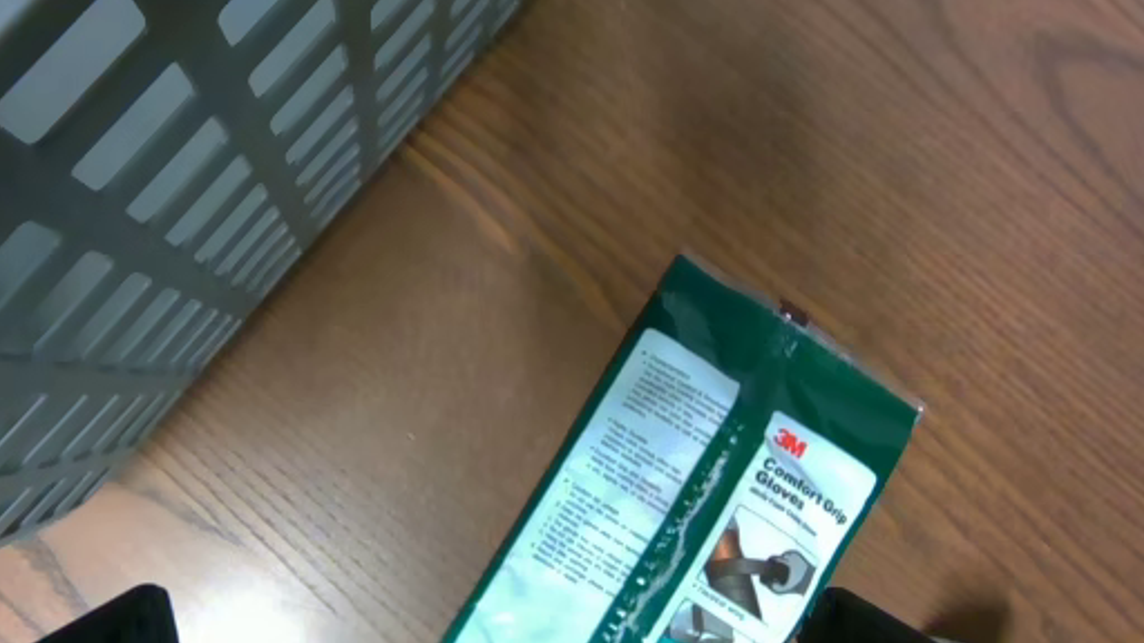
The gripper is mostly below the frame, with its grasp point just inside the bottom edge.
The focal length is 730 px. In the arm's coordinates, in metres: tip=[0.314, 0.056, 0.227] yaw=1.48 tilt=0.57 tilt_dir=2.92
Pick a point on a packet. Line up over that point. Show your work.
Packet: pixel (733, 445)
Spot straight below the gripper: (438, 504)
Gap right in the image ≈ 0.134 m
Gap up in the image ≈ 0.028 m
Image right, in the arm's axes = (cos(yaw), sin(yaw)) = (cos(1.48), sin(1.48)) = (0.091, 0.996)
Image up, in the arm's axes = (-sin(yaw), cos(yaw)) = (-0.996, 0.091)
Move = gap right × image right + gap up × image up = 0.134 × (0.091, 0.996) + 0.028 × (-0.996, 0.091) = (-0.016, 0.136) m
Goal = tip + move = (0.314, 0.056) + (-0.016, 0.136) = (0.298, 0.192) m
Distance to move = √((-0.016)² + 0.136²) = 0.137 m
Lined up already (within 0.02 m)? 0.137 ≥ 0.02, so no
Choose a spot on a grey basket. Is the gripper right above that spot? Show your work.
Grey basket: pixel (18, 277)
Spot straight below the gripper: (438, 504)
Gap right in the image ≈ -0.079 m
Gap up in the image ≈ 0.054 m
Image right, in the arm's axes = (cos(yaw), sin(yaw)) = (cos(1.48), sin(1.48)) = (0.091, 0.996)
Image up, in the arm's axes = (-sin(yaw), cos(yaw)) = (-0.996, 0.091)
Move = gap right × image right + gap up × image up = -0.079 × (0.091, 0.996) + 0.054 × (-0.996, 0.091) = (-0.061, -0.074) m
Goal = tip + move = (0.314, 0.056) + (-0.061, -0.074) = (0.253, -0.018) m
Distance to move = √((-0.061)² + (-0.074)²) = 0.096 m
Lined up (within 0.02 m)? 0.096 ≥ 0.02, so no
